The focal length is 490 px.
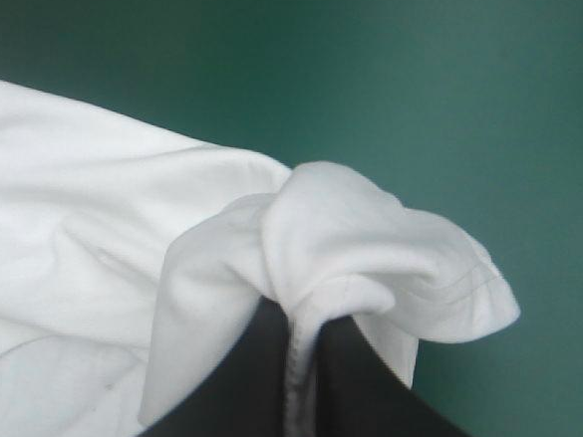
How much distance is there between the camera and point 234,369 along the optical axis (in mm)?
85

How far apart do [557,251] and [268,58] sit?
0.629ft

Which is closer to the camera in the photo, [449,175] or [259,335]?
[259,335]

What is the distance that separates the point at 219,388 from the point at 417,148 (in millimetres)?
217

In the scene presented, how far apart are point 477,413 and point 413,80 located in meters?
0.177

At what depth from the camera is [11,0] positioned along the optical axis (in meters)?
0.342

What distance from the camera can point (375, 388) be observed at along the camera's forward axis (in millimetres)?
80

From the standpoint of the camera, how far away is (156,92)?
0.306m

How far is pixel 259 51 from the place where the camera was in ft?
0.981

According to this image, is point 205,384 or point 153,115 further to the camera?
point 153,115

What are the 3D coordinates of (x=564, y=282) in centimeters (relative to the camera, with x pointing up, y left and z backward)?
(-3.1, -13.3, -24.1)

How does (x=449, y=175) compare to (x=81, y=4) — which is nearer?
(x=449, y=175)

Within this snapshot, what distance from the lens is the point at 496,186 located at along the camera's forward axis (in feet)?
0.844

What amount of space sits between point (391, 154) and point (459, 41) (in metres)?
0.077

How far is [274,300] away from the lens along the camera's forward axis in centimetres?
11.3

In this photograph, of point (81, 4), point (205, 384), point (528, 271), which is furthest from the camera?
point (81, 4)

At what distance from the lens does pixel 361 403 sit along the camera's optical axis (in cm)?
7.5

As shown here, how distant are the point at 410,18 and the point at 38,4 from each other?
250 millimetres

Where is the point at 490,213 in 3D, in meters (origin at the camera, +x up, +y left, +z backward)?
(0.003, -0.103, -0.255)

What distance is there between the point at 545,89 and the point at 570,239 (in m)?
0.082

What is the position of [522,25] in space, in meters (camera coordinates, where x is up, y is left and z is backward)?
(0.108, -0.129, -0.273)

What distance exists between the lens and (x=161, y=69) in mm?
309

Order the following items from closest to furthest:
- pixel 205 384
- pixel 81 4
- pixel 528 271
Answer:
pixel 205 384 < pixel 528 271 < pixel 81 4
